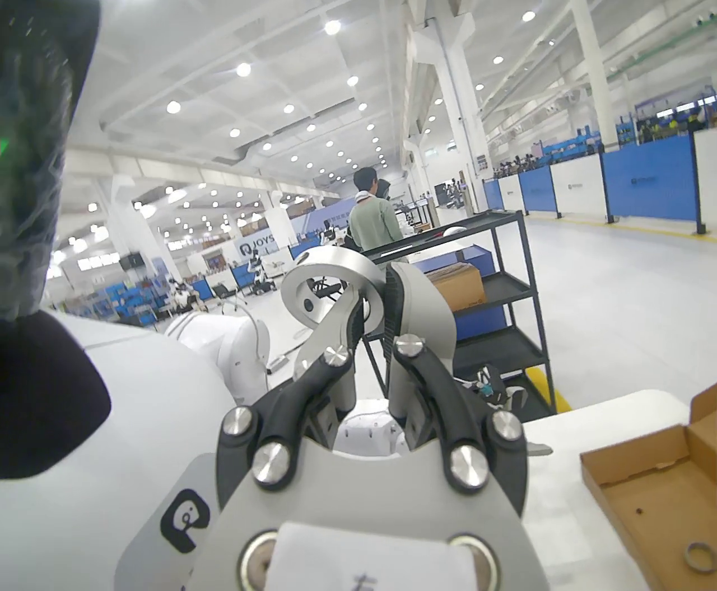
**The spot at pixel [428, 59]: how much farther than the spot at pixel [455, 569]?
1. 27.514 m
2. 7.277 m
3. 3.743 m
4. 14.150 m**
3

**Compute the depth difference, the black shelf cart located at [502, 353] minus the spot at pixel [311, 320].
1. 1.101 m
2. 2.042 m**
1

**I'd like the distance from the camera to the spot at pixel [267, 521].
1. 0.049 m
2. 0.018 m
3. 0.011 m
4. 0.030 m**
1

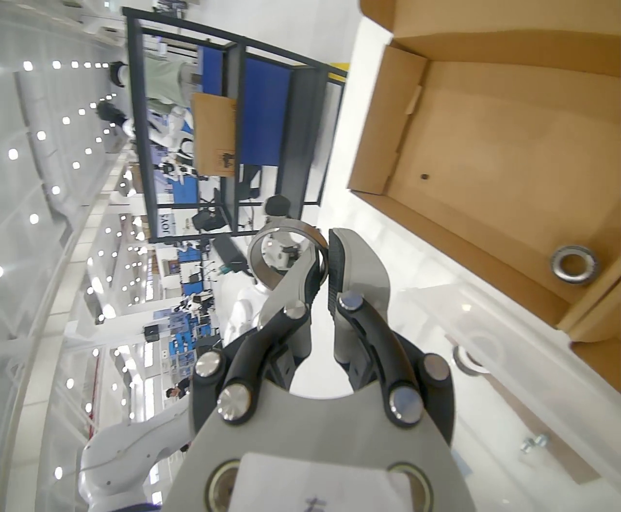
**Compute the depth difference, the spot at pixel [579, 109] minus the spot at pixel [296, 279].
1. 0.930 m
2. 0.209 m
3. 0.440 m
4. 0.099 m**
4

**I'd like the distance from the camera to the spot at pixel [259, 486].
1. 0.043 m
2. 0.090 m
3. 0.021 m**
1

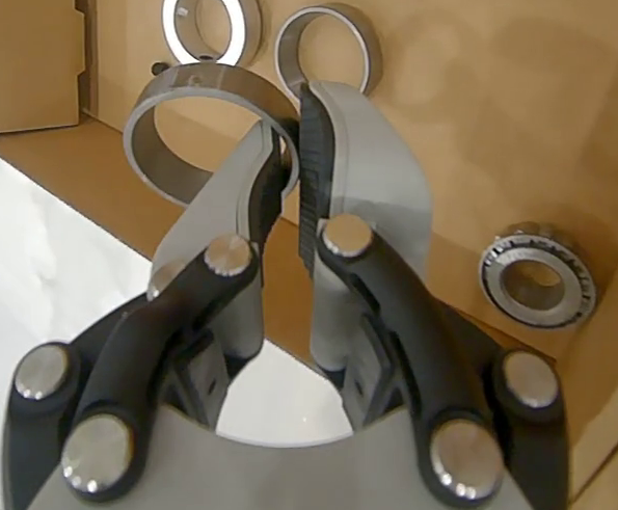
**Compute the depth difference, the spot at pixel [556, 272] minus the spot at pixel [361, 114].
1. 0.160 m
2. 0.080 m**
2

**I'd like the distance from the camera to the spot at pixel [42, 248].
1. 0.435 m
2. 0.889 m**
1

